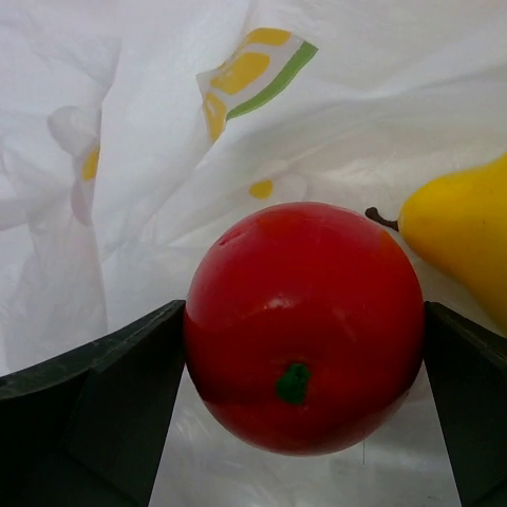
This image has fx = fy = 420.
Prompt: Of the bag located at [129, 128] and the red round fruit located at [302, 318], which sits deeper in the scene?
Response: The bag is further.

